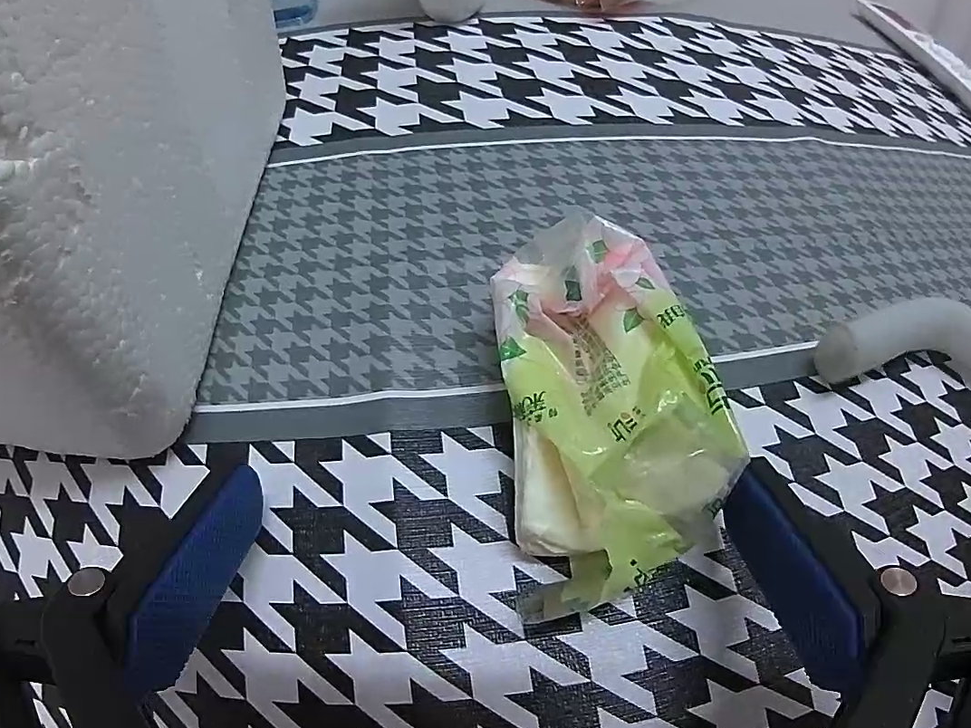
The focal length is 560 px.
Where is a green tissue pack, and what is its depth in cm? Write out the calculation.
Location: (605, 395)
Edge pixels: (514, 422), (726, 403)
Span in pixels = √((726 - 514)² + (422 - 403)²) = 213 px
Physical span ≈ 4.3 cm
Depth = focal length × physical span / span in pixels = 560 × 4.3 / 213 = 11.3 cm
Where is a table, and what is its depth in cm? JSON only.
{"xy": [397, 712], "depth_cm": 8.9}
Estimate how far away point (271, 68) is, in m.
0.195
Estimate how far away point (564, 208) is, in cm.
18.2
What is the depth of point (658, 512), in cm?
9.4
